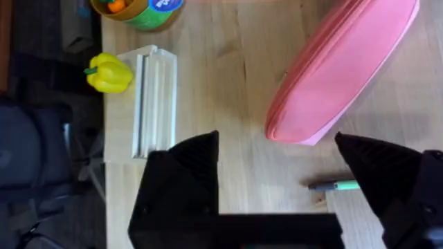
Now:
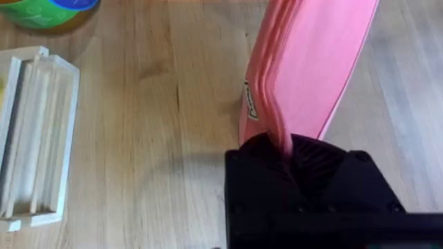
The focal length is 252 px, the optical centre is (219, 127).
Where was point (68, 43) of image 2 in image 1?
[168, 36]
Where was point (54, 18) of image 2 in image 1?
[157, 21]
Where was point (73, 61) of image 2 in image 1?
[172, 50]
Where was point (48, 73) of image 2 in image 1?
[158, 62]
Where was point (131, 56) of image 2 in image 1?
[210, 40]
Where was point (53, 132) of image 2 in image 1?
[164, 103]
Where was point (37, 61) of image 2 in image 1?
[151, 55]
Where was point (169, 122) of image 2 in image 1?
[239, 91]
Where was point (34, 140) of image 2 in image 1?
[154, 109]
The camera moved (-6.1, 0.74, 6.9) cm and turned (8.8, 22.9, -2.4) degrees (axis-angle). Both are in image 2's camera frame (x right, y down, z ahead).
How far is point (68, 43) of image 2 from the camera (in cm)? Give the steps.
In image 1: (168, 36)
Lens distortion: small
With the camera's turn undone = (168, 36) rotated by (-8.8, -22.9, 2.4) degrees = (56, 62)
Disparity in y = 62 - 43 = 19 px
Pixels from centre = 62 - 127 = -65 px
Depth = (focal length * move down - pixels from centre * move ahead) / disparity = (252 * 0.74 - (-65) * 6.9) / 19 = (186.48 - (-448.5)) / 19 = 634.98 / 19 = 33.4 cm
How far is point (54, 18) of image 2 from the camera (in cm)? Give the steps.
In image 1: (157, 21)
Lens distortion: small
With the camera's turn undone = (157, 21) rotated by (-8.8, -22.9, 2.4) degrees = (44, 43)
Disparity in y = 43 - 18 = 25 px
Pixels from centre = 43 - 127 = -84 px
Depth = (focal length * move down - pixels from centre * move ahead) / disparity = (252 * 0.74 - (-84) * 6.9) / 25 = (186.48 - (-579.6)) / 25 = 766.08 / 25 = 30.6 cm
